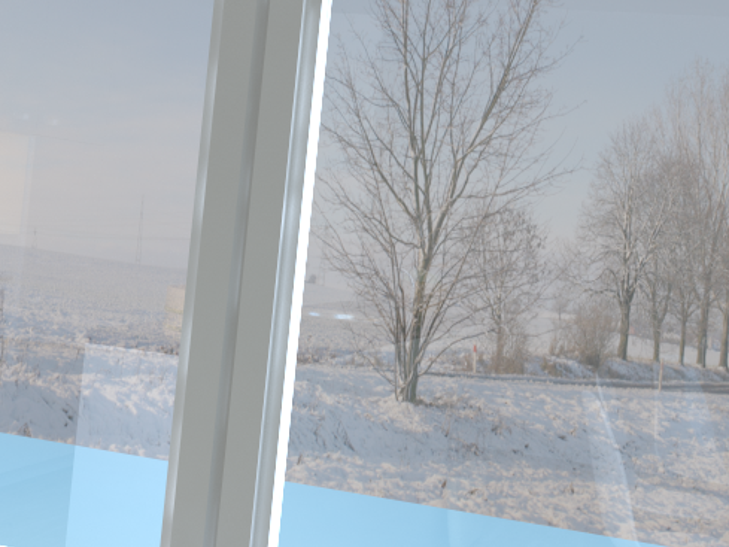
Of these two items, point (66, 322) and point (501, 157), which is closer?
point (501, 157)

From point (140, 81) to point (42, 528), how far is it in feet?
2.86

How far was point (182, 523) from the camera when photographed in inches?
94.7

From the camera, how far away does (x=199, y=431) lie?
2.39 meters

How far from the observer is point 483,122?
7.42 ft

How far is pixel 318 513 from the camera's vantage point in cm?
236

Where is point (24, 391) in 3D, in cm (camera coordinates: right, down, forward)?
(-65, 23, 254)

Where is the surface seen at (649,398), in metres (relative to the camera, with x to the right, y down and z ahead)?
(0.47, 0.20, 2.19)

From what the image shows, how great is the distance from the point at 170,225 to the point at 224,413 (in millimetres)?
360

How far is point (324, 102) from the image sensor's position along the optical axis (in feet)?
7.70

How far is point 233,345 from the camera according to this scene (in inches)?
95.4

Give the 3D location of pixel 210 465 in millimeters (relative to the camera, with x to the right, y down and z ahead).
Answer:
(-277, 345, 2387)

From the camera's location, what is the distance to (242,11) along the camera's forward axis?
92.8 inches

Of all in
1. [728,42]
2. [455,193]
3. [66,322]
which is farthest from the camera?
[66,322]

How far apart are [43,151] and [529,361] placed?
39.9 inches

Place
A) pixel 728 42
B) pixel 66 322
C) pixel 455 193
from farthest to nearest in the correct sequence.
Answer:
pixel 66 322 > pixel 455 193 > pixel 728 42

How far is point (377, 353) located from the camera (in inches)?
91.6

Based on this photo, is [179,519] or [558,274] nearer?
[558,274]

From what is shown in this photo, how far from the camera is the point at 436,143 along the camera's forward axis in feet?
7.51

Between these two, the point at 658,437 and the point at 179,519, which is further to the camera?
the point at 179,519

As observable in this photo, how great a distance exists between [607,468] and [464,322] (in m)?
0.34

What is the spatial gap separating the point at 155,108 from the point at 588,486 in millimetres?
1035

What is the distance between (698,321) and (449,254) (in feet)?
1.41
